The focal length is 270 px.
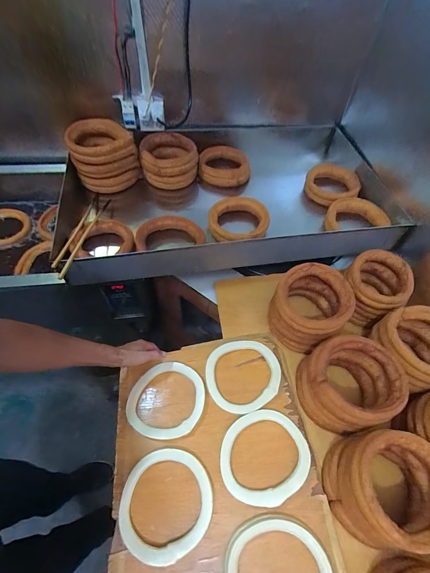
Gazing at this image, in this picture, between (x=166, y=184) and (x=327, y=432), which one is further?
(x=166, y=184)

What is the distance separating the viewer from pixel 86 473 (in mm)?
1160

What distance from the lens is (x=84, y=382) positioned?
1444 mm

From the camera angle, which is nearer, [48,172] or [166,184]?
[166,184]

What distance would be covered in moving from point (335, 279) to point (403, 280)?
0.25 metres

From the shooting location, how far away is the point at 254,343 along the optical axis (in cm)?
73.5

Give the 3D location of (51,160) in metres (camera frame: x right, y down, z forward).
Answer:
(-0.632, -0.473, 1.157)

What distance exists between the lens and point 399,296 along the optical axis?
72.7cm

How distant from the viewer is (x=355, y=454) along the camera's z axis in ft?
1.60

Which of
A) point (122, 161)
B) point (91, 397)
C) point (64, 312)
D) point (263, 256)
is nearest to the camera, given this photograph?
point (263, 256)

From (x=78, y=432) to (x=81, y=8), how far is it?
1.59 metres

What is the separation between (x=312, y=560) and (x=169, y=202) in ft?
3.77

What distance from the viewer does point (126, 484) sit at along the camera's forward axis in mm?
572

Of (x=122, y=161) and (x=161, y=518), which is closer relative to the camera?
(x=161, y=518)

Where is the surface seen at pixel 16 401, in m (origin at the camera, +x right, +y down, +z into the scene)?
(-1.018, 0.607, 1.382)

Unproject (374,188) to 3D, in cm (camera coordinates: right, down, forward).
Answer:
(66.0, -38.8, 114.1)

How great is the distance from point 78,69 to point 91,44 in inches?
3.51

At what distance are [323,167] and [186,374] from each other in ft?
3.08

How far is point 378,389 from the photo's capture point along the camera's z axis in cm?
63.5

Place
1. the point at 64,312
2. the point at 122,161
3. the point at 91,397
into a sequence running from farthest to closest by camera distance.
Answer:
the point at 91,397 → the point at 64,312 → the point at 122,161

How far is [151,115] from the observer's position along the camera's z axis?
1.04m

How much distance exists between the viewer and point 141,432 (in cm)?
62.9

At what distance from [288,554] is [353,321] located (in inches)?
24.52
